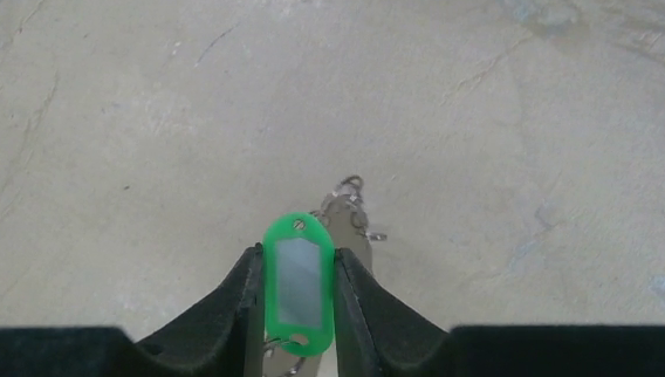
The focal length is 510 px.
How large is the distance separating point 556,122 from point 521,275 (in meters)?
0.083

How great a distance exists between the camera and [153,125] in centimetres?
28.8

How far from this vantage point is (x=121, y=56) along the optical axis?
29.0cm

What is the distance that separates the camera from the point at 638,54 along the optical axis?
27.2 cm

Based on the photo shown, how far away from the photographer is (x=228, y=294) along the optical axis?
0.347ft

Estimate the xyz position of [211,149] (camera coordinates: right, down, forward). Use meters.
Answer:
(-0.069, -0.022, 0.285)

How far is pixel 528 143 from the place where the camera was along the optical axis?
0.901 feet

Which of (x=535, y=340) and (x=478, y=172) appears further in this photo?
(x=478, y=172)

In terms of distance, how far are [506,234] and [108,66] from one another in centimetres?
24.5

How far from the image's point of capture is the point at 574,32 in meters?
0.275

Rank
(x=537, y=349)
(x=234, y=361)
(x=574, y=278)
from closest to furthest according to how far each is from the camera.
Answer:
(x=537, y=349)
(x=234, y=361)
(x=574, y=278)

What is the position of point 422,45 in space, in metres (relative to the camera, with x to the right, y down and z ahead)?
(0.049, -0.079, 0.279)

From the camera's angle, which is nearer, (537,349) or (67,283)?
(537,349)

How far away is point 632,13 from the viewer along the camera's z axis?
0.895 feet

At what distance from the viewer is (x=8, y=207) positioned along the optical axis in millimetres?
292

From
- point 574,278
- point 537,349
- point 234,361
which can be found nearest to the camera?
point 537,349

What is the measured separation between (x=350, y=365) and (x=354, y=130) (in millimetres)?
189

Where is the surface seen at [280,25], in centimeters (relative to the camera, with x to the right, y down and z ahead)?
(-3.0, -9.3, 28.5)

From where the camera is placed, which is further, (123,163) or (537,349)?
(123,163)

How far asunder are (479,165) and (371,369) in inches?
8.54

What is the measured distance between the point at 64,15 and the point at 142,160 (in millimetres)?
102

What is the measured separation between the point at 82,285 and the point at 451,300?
0.207 meters

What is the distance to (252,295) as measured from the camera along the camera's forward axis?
10.8 cm
